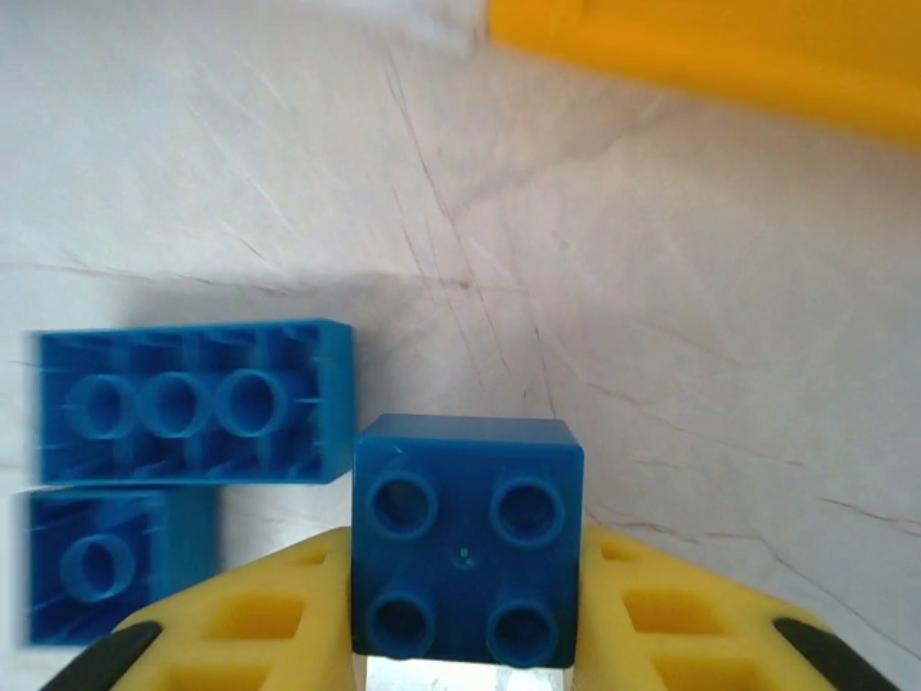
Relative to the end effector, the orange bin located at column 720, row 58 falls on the right.
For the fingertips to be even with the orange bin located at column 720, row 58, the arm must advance 3.4cm.
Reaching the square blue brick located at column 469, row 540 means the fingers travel 0.1cm right, 1.7cm up and 1.2cm back.
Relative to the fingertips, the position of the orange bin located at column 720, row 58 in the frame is higher.
